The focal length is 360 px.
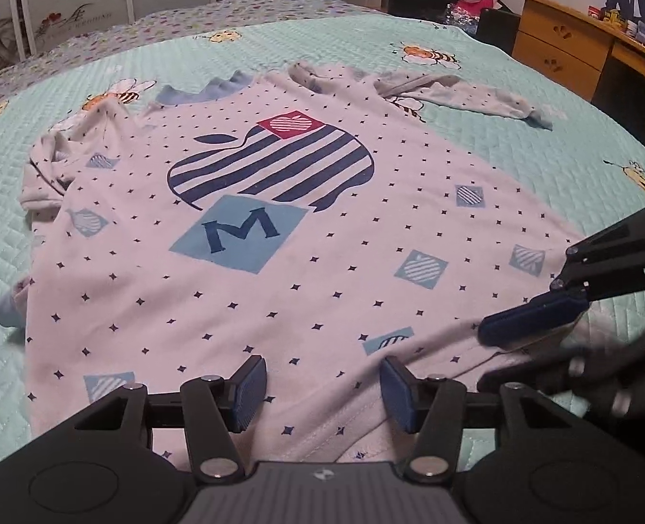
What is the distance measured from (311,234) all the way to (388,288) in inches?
2.42

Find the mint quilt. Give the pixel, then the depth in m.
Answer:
(569, 144), 0.384 m

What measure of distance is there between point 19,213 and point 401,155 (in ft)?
1.21

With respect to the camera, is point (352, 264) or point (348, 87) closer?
point (352, 264)

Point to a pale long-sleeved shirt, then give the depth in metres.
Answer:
(328, 259), 0.212 metres

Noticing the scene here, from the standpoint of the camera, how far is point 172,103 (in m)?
0.37

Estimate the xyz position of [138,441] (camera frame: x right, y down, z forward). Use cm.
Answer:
(-4.0, 3.8, 6.2)

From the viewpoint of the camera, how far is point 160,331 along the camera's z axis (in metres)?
0.17

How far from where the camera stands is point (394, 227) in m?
0.23

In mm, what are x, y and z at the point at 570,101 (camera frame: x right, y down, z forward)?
(481, -319, 518)

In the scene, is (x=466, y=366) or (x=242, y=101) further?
(x=242, y=101)

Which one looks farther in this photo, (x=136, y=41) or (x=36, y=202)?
(x=136, y=41)

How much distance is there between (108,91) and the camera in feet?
1.52

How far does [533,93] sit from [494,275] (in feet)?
1.70

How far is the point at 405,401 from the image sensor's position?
10.3cm

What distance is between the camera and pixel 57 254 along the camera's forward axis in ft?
0.54

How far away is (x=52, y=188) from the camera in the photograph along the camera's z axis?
232 millimetres

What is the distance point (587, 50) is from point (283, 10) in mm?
1109

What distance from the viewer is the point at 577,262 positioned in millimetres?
159

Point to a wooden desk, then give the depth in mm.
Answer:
(569, 48), 933 mm
